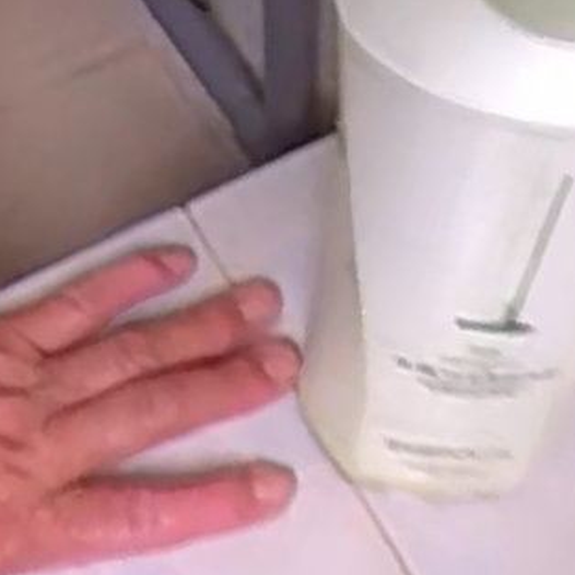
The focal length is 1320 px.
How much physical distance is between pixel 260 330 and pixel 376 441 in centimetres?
6.2

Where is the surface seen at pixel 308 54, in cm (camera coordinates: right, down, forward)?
(0.8, -8.8, 49.5)

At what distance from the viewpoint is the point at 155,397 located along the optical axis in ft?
1.271

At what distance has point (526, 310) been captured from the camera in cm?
28.9

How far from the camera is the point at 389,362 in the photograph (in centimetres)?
32.9

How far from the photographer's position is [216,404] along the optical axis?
0.396 metres

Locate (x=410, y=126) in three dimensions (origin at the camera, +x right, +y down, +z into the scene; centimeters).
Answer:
(2.2, -2.9, 23.9)

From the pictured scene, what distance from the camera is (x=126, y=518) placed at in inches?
15.06

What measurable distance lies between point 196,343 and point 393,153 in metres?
0.169

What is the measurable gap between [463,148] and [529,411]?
0.125 m

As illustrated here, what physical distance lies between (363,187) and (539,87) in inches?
2.15

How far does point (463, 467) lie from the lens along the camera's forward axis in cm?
38.0

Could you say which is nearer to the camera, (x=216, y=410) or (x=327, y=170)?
(x=216, y=410)

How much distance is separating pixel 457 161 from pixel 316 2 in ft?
0.802

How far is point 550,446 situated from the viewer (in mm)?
413

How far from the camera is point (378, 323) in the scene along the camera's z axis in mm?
316

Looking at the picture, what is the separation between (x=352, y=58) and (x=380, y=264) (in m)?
0.070

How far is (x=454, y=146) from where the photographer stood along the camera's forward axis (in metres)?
0.238

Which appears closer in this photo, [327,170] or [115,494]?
[115,494]

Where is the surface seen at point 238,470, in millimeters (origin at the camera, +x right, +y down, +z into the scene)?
(-14, 55, 400)
